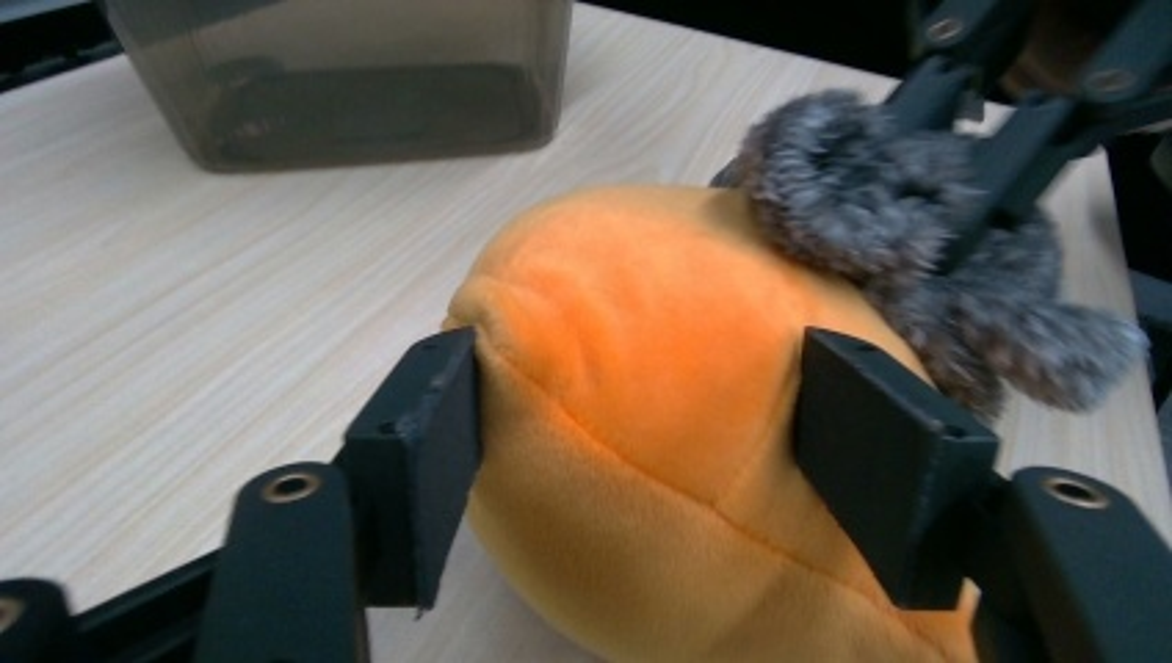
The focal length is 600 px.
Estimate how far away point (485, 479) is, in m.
0.098
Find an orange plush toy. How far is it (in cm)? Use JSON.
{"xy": [637, 299], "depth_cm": 9.2}
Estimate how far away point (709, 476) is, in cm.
8.9
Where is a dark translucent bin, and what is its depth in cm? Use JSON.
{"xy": [294, 84], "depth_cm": 28.2}
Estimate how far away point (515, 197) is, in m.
0.306
